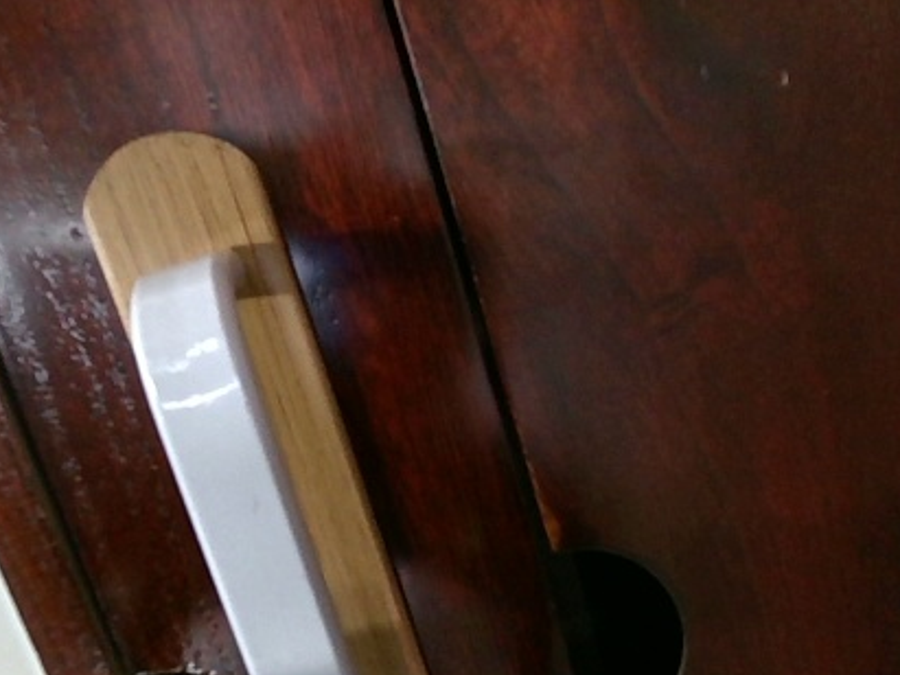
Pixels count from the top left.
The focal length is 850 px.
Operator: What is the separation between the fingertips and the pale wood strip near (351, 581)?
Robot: 0.025m in a straight line.
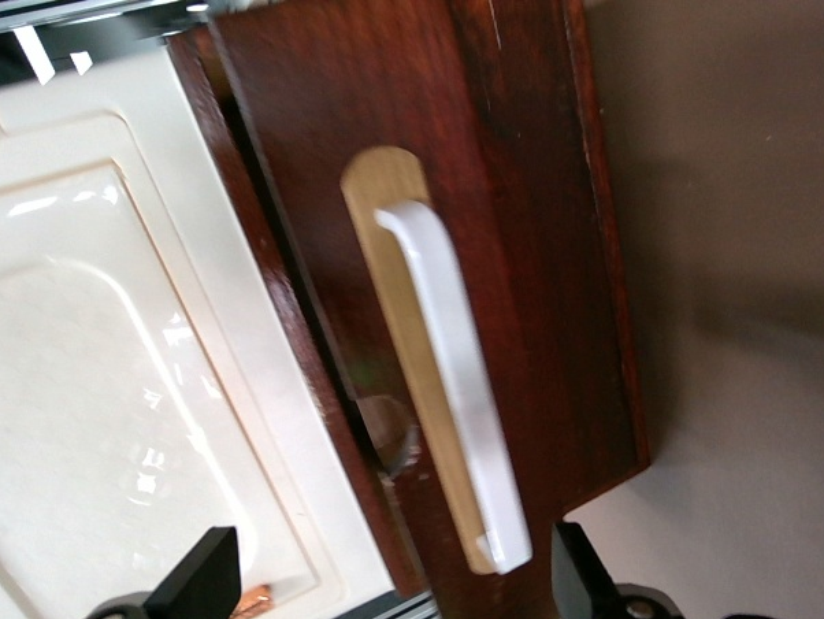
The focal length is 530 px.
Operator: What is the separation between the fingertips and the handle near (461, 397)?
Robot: 0.050m in a straight line.
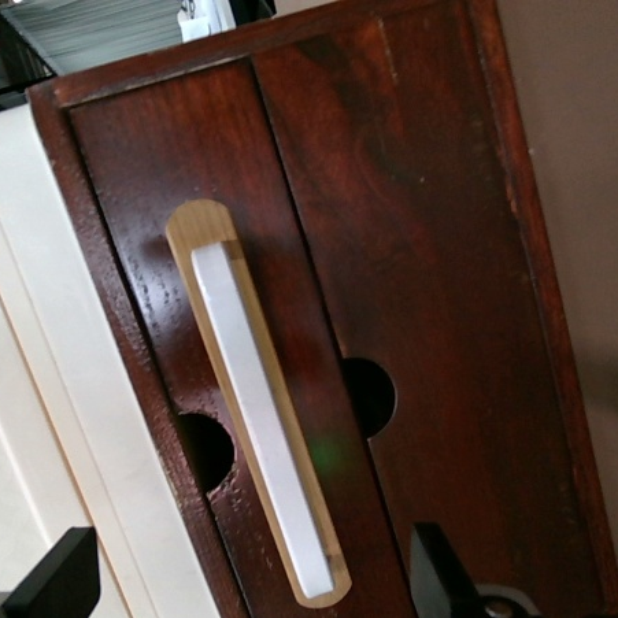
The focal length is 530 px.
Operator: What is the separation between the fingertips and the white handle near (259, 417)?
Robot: 0.058m in a straight line.
